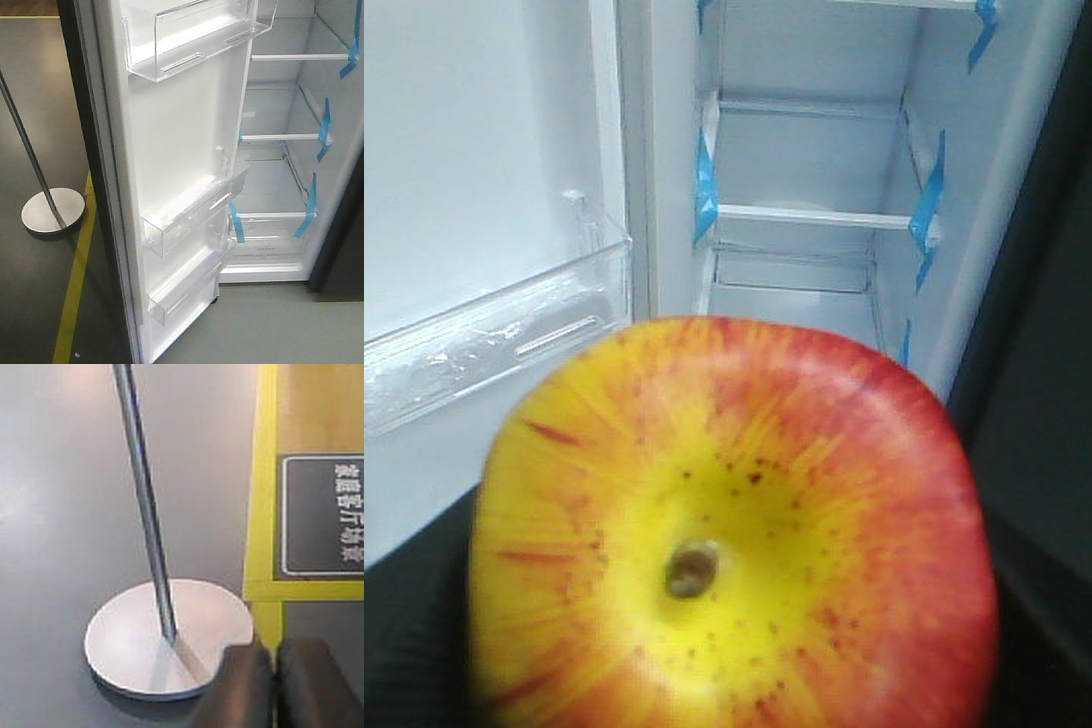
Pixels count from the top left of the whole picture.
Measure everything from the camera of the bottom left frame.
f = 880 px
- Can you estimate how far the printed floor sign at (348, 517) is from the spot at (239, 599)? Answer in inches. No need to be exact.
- 15 in
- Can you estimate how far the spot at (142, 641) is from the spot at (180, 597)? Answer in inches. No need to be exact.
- 5 in
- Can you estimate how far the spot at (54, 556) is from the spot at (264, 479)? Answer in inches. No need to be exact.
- 19 in
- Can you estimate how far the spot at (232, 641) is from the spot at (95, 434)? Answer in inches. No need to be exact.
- 34 in
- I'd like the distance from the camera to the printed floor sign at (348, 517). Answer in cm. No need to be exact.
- 175 cm
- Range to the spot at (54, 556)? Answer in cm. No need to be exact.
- 173 cm
